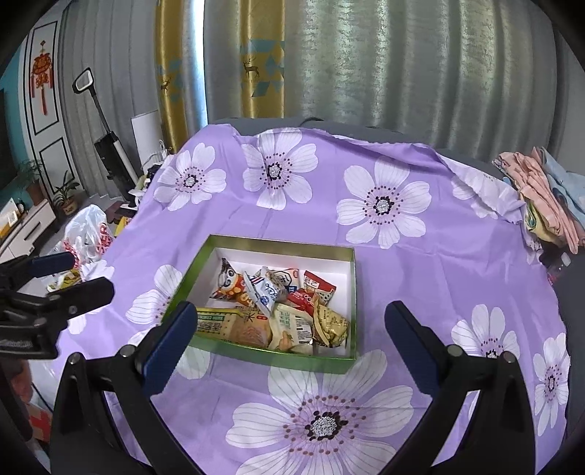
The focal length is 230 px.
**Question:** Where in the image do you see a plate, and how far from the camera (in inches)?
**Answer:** not visible

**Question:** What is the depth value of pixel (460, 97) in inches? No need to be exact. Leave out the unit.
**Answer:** 24

